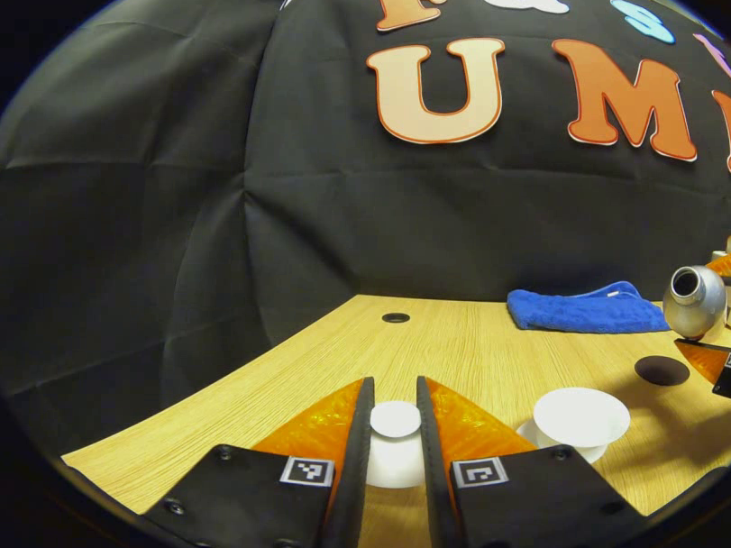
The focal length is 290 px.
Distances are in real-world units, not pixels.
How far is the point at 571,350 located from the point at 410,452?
0.410 meters

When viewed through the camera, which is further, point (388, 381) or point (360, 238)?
point (360, 238)

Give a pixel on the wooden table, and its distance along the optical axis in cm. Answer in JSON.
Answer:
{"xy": [462, 351], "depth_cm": 41.3}

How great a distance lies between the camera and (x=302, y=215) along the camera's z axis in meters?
0.657

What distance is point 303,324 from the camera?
2.437 ft

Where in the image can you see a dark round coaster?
(662,371)

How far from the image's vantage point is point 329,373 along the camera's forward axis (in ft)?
1.171

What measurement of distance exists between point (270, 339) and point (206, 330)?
0.795ft

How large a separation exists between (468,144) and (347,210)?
316 millimetres

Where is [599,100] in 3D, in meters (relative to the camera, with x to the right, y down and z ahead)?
(0.474, -0.405, 0.334)

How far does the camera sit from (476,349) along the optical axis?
417 millimetres

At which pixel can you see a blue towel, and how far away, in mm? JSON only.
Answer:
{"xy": [586, 310], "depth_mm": 434}

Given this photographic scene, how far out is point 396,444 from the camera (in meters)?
0.095

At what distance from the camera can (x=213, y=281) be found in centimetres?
56.0

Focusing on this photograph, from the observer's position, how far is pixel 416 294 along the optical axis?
26.76 inches

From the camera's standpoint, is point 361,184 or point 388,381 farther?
point 361,184

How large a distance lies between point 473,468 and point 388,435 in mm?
43

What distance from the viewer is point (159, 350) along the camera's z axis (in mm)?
423

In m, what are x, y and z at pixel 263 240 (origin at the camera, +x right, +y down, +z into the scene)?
(-0.251, -0.091, 0.673)

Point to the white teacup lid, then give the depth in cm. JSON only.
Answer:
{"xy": [395, 445], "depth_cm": 9.5}

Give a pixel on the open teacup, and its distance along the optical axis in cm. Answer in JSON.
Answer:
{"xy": [581, 419], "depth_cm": 14.4}

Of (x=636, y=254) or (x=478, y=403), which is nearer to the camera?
(x=478, y=403)
